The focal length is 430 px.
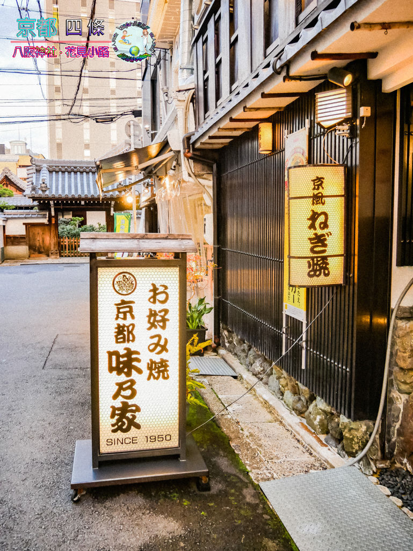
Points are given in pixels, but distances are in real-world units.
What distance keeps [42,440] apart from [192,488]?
2.47 meters

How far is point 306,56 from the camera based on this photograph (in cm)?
449

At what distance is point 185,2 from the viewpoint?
12.1 metres

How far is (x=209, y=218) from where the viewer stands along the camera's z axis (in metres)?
11.2

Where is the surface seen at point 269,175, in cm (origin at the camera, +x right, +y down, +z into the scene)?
(108, -171, 732)

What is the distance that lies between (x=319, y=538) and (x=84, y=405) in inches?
180

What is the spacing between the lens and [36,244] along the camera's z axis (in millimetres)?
36375

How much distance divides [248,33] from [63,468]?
7081mm

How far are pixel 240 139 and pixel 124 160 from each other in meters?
5.93

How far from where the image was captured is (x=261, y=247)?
7762 mm

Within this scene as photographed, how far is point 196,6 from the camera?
11.9 metres

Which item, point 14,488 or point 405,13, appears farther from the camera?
point 14,488

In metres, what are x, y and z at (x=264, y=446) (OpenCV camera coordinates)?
(0.80, 2.36, 5.89)

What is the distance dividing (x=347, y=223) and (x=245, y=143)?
428cm

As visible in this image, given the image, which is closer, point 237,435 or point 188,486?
point 188,486

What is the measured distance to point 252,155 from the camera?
815cm

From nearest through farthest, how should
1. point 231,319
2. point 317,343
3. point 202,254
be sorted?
point 317,343 → point 231,319 → point 202,254

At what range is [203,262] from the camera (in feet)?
41.8

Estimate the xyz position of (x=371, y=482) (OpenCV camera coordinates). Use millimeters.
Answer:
(1863, 2334, 4832)

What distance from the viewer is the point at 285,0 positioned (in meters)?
5.49

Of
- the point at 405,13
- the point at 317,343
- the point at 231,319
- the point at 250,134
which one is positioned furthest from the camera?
the point at 231,319

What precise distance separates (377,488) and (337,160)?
12.3ft

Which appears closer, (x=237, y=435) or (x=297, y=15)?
(x=297, y=15)
